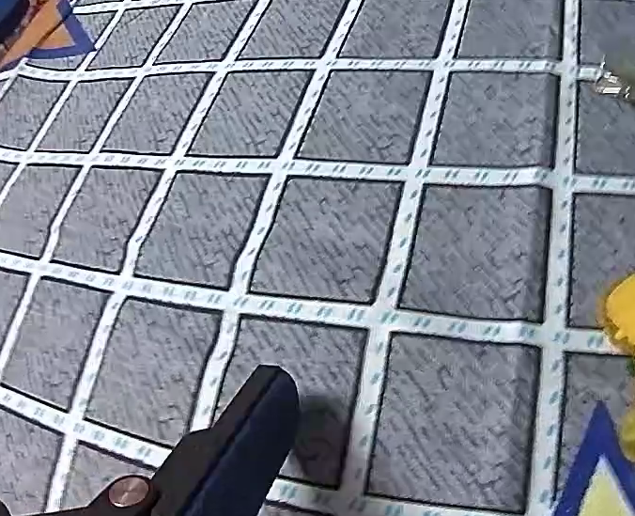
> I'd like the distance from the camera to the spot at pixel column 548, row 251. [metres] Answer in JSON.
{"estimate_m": 0.130}
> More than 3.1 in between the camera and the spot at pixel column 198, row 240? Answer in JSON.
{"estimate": true}
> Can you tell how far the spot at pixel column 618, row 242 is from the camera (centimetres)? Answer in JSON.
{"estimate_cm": 12.5}
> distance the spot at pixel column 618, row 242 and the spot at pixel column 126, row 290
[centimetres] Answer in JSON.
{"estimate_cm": 13.4}
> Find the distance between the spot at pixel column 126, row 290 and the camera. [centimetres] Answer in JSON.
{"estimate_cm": 16.3}
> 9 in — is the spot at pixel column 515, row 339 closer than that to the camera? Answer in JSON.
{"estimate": true}
